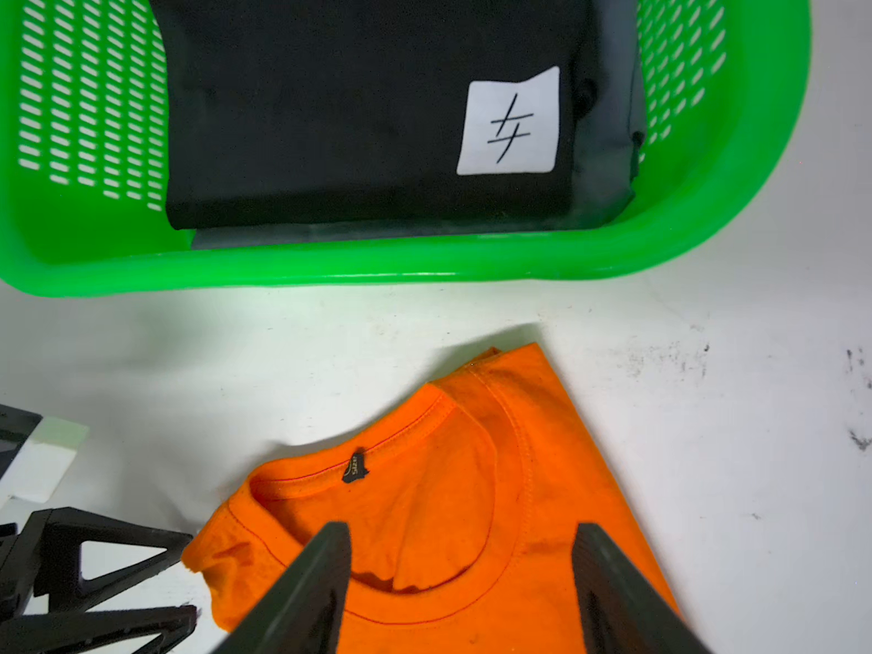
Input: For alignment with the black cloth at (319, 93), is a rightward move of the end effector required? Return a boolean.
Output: False
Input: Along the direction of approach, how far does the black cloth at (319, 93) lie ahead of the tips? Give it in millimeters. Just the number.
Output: 200
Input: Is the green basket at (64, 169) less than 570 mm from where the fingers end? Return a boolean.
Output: True
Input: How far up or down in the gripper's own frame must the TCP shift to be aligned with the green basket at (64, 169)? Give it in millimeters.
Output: 70 up
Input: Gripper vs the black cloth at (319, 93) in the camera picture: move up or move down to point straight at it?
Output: up
